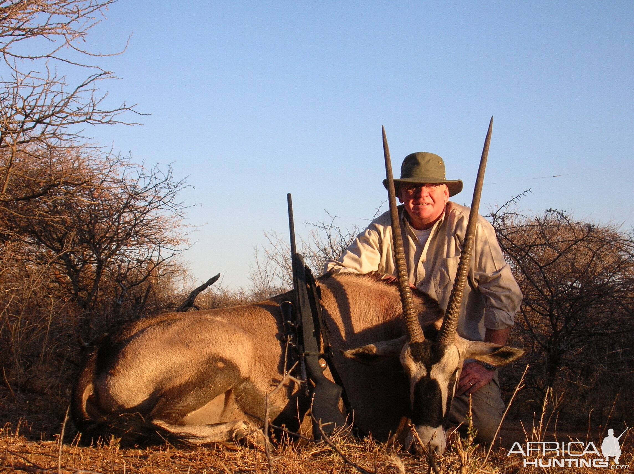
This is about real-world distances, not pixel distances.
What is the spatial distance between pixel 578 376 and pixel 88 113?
639 cm

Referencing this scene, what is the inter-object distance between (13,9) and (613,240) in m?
7.27

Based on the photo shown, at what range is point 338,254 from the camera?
9.10 meters

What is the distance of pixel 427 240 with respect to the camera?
4.93 metres

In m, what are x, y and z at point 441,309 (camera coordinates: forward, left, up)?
(4.55, -0.96, -0.56)

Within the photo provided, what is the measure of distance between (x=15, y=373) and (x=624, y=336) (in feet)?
20.1

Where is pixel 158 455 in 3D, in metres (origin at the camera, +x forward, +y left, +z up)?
(3.51, 0.94, -1.30)

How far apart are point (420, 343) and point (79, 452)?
86.5 inches

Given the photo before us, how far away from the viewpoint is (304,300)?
13.8ft

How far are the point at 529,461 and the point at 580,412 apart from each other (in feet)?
8.91

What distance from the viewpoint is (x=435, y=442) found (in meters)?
3.53

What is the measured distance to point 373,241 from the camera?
16.9ft

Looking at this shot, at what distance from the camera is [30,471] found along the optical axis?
9.16ft

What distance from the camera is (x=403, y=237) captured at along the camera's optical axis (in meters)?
5.05

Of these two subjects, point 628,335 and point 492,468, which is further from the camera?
point 628,335

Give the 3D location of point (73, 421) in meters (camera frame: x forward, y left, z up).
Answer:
(3.96, 1.63, -1.24)

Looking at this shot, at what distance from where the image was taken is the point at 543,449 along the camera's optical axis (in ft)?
11.5

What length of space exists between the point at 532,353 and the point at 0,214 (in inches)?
266

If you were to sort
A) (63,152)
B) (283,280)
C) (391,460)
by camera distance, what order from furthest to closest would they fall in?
(283,280)
(63,152)
(391,460)

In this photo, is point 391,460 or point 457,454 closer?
point 391,460

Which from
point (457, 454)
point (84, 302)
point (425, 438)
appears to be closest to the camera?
point (457, 454)

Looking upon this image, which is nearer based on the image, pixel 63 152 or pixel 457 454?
pixel 457 454

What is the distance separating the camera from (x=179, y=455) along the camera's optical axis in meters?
3.53
